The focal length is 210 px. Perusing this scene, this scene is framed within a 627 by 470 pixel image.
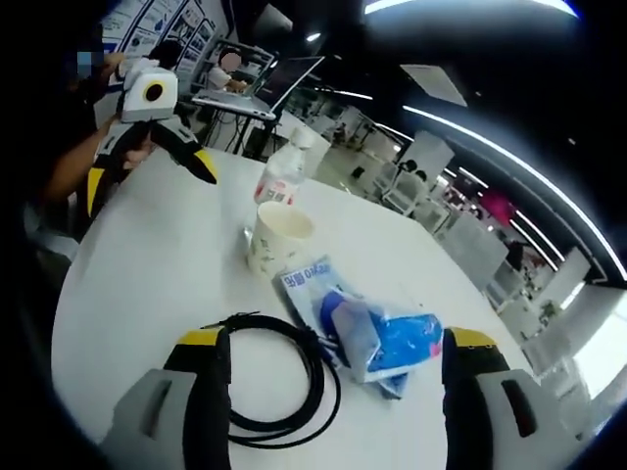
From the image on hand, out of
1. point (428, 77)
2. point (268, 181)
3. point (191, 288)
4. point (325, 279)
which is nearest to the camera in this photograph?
point (191, 288)

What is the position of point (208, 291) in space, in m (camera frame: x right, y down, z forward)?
(-0.142, 0.060, 0.200)

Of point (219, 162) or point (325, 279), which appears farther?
point (219, 162)

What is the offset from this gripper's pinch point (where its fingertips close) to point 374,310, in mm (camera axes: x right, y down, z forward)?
(32, 21, 80)

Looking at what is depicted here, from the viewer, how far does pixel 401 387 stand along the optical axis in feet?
0.62

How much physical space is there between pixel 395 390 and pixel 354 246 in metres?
0.33

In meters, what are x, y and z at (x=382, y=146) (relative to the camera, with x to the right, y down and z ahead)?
(1.193, -2.249, 4.650)

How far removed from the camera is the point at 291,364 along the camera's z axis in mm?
186

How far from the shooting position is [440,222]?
3367mm

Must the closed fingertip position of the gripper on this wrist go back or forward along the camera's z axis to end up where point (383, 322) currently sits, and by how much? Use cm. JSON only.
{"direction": "forward", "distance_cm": 6.4}

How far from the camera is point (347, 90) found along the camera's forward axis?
177.09 inches

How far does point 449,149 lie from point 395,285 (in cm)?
496.8

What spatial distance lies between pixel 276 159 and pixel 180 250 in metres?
0.17

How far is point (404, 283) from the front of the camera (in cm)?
45.0

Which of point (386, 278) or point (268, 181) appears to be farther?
point (386, 278)

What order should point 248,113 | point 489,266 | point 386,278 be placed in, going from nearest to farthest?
point 386,278, point 248,113, point 489,266

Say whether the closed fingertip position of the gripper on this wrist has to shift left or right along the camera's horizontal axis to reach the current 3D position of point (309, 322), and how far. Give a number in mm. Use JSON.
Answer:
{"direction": "left", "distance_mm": 39}

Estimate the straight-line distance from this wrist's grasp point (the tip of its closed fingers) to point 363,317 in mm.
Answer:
87

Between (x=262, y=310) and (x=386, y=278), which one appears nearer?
(x=262, y=310)

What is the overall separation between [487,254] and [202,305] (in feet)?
4.89

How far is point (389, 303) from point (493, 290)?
245.4 centimetres

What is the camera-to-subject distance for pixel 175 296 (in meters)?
0.17

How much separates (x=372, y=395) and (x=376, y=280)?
0.23 meters

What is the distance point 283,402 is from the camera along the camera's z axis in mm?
146

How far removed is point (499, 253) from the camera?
107.5 cm

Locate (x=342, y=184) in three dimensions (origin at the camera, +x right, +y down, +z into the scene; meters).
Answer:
(0.167, -1.019, 3.854)

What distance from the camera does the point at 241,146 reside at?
1.54 m
